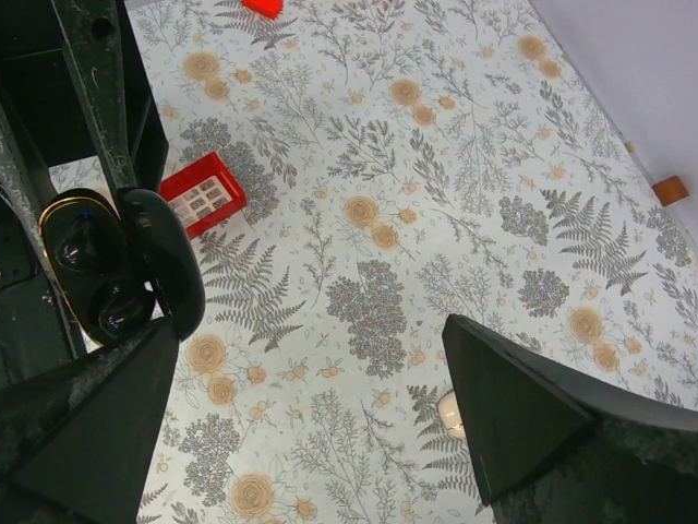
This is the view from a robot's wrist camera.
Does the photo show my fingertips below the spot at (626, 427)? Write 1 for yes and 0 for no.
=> 0
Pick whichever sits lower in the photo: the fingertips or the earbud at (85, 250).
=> The fingertips
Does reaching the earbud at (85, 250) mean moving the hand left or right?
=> Left
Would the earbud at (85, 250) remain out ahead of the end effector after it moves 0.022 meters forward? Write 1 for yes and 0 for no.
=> 0
